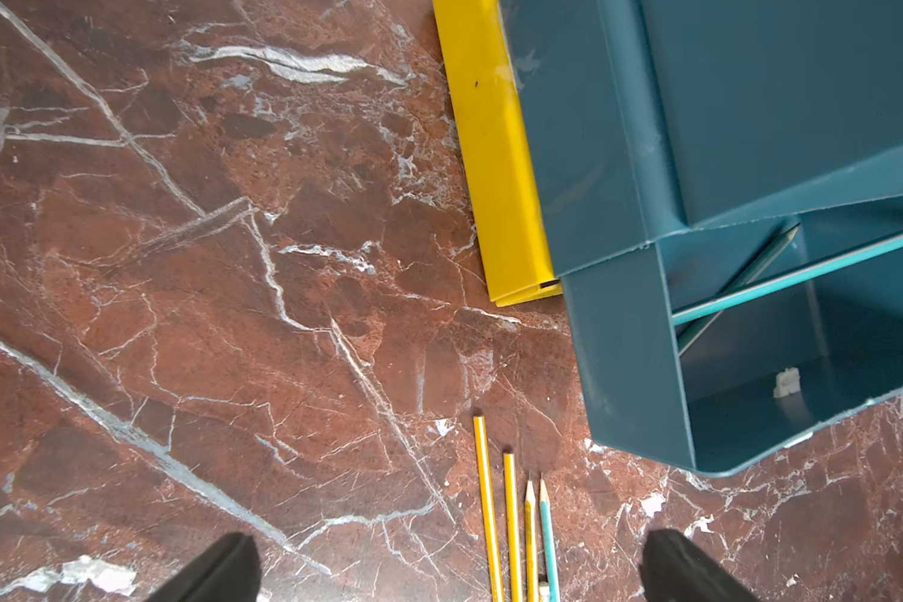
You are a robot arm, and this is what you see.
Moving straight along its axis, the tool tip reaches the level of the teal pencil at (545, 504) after 12.7 centimeters.
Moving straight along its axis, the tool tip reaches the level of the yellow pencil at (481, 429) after 14.1 centimeters.
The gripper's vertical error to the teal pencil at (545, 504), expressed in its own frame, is 13.4 centimeters down.
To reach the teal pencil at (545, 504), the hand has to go right.
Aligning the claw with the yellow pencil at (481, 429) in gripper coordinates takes 2.1 centimeters right and 8.6 centimeters down.
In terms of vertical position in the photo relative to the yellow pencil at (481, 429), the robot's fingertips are further down.
